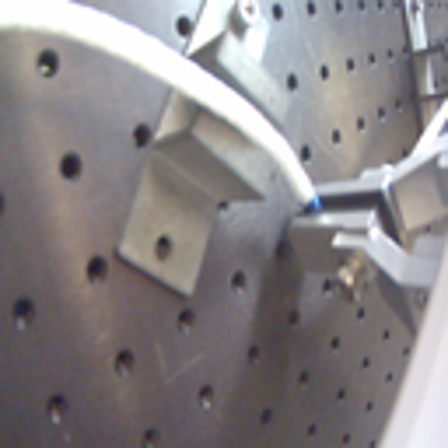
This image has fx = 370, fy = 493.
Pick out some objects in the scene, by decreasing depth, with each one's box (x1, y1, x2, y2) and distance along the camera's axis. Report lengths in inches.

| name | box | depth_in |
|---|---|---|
| metal angle bracket | [406, 0, 438, 130] | 9.5 |
| metal angle bracket | [119, 0, 287, 298] | 4.2 |

